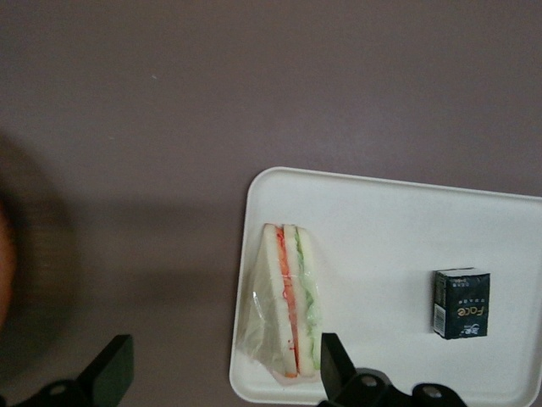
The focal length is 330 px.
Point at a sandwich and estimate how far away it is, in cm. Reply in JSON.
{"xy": [284, 320], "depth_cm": 29.1}
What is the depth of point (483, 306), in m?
0.364
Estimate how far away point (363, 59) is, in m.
0.352
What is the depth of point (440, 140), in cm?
36.7
